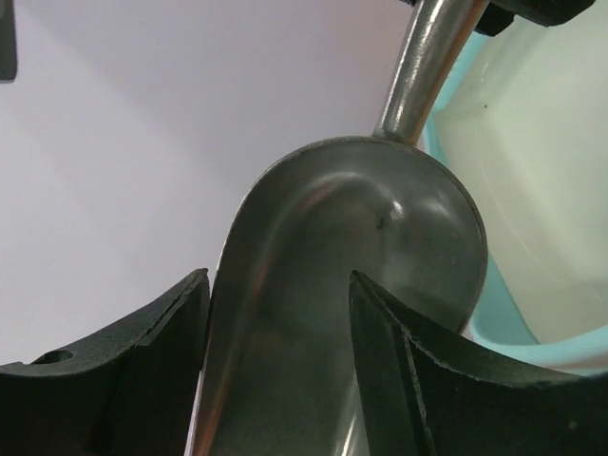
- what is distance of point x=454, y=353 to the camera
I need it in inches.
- 3.2 inches.
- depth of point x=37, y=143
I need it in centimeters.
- 55.6 centimeters.
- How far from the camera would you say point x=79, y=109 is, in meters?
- 0.575 meters.
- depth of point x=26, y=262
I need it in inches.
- 21.1 inches.
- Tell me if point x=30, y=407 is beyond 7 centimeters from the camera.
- No.
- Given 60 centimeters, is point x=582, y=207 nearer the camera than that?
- Yes.
